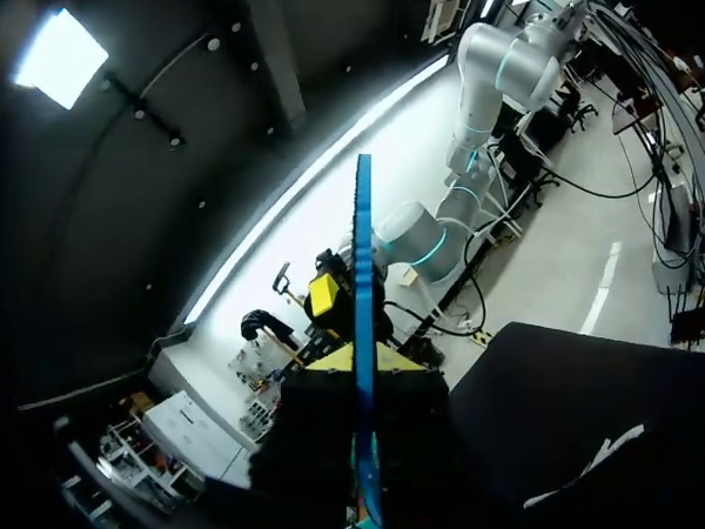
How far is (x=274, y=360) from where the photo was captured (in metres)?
3.08

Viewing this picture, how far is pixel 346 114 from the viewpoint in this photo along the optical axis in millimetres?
3150

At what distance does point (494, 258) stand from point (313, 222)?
2409 millimetres

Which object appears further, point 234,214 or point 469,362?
point 234,214

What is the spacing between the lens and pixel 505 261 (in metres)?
2.47

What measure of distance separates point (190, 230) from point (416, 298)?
3.30 metres

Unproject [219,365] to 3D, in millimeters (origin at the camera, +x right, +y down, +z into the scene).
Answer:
(-2023, 1527, 3130)

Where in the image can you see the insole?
(364, 286)

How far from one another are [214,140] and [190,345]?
301.0 cm

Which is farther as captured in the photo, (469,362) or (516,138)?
(516,138)

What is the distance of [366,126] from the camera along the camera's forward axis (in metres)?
3.08

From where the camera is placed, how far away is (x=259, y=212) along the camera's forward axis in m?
2.82

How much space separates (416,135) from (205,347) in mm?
4522

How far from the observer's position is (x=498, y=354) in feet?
1.83

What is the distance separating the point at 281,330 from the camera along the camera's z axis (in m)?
2.50

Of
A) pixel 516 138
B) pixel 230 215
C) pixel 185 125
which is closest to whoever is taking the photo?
pixel 185 125

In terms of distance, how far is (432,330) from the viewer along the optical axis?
2904 mm

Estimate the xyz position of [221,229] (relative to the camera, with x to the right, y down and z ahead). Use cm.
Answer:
(-180.9, -46.3, 304.8)
